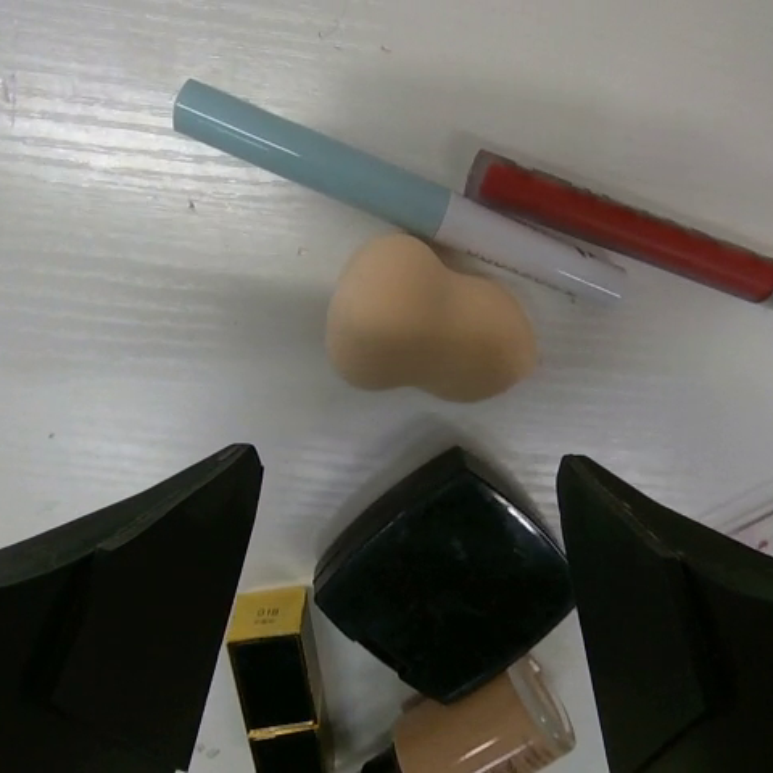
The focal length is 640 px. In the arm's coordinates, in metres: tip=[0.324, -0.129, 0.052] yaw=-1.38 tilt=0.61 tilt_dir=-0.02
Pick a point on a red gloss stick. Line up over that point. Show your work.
Red gloss stick: at (640, 239)
Spot straight below the gripper: (389, 408)
Gap right in the image: about 0.068 m
Gap up in the image: about 0.050 m
Image right, in the arm's axes = (cos(yaw), sin(yaw)) = (cos(-1.38), sin(-1.38)) = (0.190, -0.982)
Image up, in the arm's axes = (-sin(yaw), cos(yaw)) = (0.982, 0.190)
Move = gap right * image right + gap up * image up = 0.068 * (0.190, -0.982) + 0.050 * (0.982, 0.190) = (0.062, -0.057) m
New position = tip + move = (0.324, -0.129) + (0.062, -0.057) = (0.386, -0.186) m
Distance to move = sqrt(0.062^2 + (-0.057)^2) = 0.084 m
Lined up already (within 0.02 m)? 0.084 >= 0.02, so no
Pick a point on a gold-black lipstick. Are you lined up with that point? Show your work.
Gold-black lipstick: at (276, 677)
Spot straight below the gripper: (389, 408)
Gap right in the image: about -0.037 m
Gap up in the image: about -0.078 m
Image right, in the arm's axes = (cos(yaw), sin(yaw)) = (cos(-1.38), sin(-1.38)) = (0.190, -0.982)
Image up, in the arm's axes = (-sin(yaw), cos(yaw)) = (0.982, 0.190)
Move = gap right * image right + gap up * image up = -0.037 * (0.190, -0.982) + (-0.078) * (0.982, 0.190) = (-0.084, 0.022) m
New position = tip + move = (0.324, -0.129) + (-0.084, 0.022) = (0.240, -0.107) m
Distance to move = sqrt((-0.084)^2 + 0.022^2) = 0.087 m
Lined up (within 0.02 m)? 0.087 >= 0.02, so no
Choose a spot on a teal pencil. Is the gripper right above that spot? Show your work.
Teal pencil: at (318, 158)
Spot straight below the gripper: (389, 408)
Gap right in the image: about -0.018 m
Gap up in the image: about 0.070 m
Image right, in the arm's axes = (cos(yaw), sin(yaw)) = (cos(-1.38), sin(-1.38)) = (0.190, -0.982)
Image up, in the arm's axes = (-sin(yaw), cos(yaw)) = (0.982, 0.190)
Move = gap right * image right + gap up * image up = -0.018 * (0.190, -0.982) + 0.070 * (0.982, 0.190) = (0.065, 0.031) m
New position = tip + move = (0.324, -0.129) + (0.065, 0.031) = (0.389, -0.098) m
Distance to move = sqrt(0.065^2 + 0.031^2) = 0.072 m
Lined up (within 0.02 m)? 0.072 >= 0.02, so no
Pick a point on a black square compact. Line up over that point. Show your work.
Black square compact: at (446, 572)
Spot straight below the gripper: (389, 408)
Gap right in the image: about 0.015 m
Gap up in the image: about -0.046 m
Image right, in the arm's axes = (cos(yaw), sin(yaw)) = (cos(-1.38), sin(-1.38)) = (0.190, -0.982)
Image up, in the arm's axes = (-sin(yaw), cos(yaw)) = (0.982, 0.190)
Move = gap right * image right + gap up * image up = 0.015 * (0.190, -0.982) + (-0.046) * (0.982, 0.190) = (-0.042, -0.023) m
New position = tip + move = (0.324, -0.129) + (-0.042, -0.023) = (0.282, -0.152) m
Distance to move = sqrt((-0.042)^2 + (-0.023)^2) = 0.048 m
Lined up already (within 0.02 m)? 0.048 >= 0.02, so no
